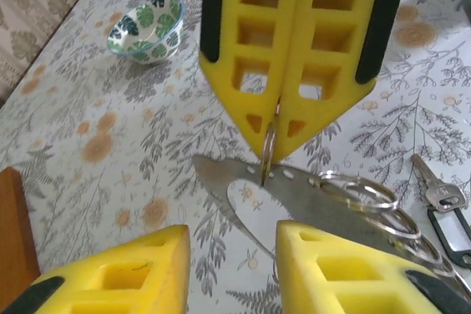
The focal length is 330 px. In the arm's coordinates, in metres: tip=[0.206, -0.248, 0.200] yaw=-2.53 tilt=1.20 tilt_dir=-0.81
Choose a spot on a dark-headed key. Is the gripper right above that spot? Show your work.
Dark-headed key: at (437, 189)
Going straight down, the gripper lands: below the image
Offset right in the image ≈ 0.101 m
Offset up in the image ≈ 0.088 m
Image right, in the arm's axes = (cos(yaw), sin(yaw)) = (cos(-2.53), sin(-2.53)) = (-0.819, -0.574)
Image up, in the arm's axes = (-sin(yaw), cos(yaw)) = (0.574, -0.819)
Move = offset right × image right + offset up × image up = 0.101 × (-0.819, -0.574) + 0.088 × (0.574, -0.819) = (-0.032, -0.130) m
Goal = tip + move = (0.206, -0.248) + (-0.032, -0.130) = (0.174, -0.378) m
Length of the move = √((-0.032)² + (-0.130)²) = 0.134 m
Lined up (within 0.02 m)? 0.134 ≥ 0.02, so no
